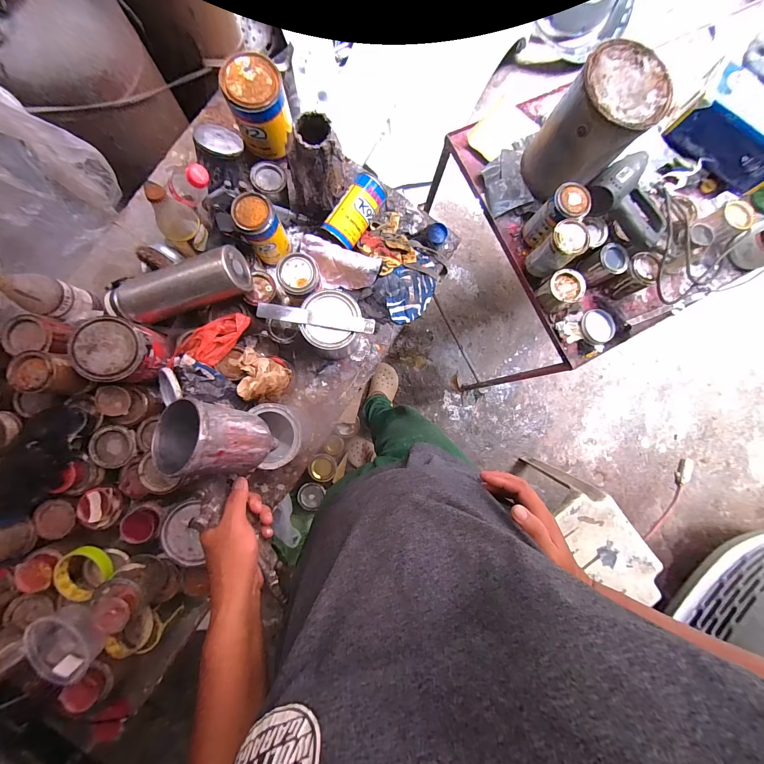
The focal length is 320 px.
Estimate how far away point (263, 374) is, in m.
0.535
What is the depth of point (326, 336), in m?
0.562
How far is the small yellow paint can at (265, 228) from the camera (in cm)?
60.1
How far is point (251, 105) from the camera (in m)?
0.552
